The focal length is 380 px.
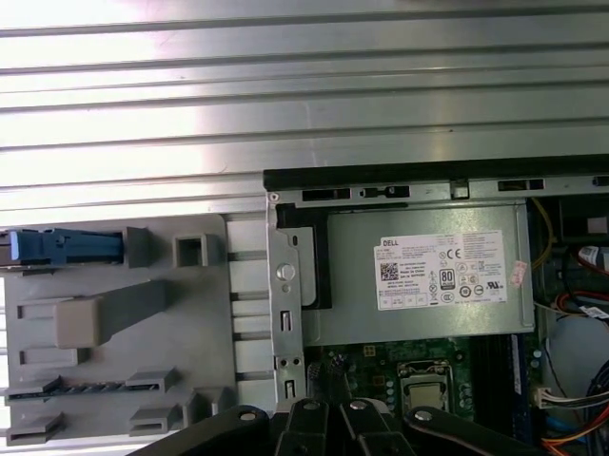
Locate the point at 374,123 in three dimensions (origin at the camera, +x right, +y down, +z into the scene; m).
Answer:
(0.071, -0.110, 0.382)

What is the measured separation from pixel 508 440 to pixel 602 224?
0.196 meters

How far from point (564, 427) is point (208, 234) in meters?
0.368

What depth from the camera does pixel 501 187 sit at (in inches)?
8.38

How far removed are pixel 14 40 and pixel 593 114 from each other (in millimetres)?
596

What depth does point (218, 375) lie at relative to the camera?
36.6 centimetres

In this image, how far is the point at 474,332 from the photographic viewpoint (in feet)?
0.721

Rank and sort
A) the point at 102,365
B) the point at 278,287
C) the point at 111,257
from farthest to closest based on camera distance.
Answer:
the point at 102,365 → the point at 111,257 → the point at 278,287

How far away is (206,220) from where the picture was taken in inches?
14.62

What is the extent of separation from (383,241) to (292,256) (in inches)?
2.15

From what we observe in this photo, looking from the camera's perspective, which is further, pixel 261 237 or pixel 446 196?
pixel 261 237

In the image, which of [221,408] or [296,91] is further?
[296,91]

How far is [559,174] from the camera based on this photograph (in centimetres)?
21.4

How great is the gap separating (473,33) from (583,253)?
0.243 m

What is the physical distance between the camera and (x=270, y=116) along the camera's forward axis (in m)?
0.380

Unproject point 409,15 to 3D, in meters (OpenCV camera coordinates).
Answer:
(0.108, -0.224, 0.385)

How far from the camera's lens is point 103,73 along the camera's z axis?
1.237ft

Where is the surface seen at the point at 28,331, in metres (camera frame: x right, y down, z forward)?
(-0.267, 0.096, 0.359)

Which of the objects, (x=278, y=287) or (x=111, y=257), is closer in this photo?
(x=278, y=287)

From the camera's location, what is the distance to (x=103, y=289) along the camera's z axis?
1.195 feet

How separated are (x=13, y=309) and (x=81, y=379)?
0.093 meters

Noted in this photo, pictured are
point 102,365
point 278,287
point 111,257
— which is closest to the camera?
point 278,287

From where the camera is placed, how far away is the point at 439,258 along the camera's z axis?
0.220 metres
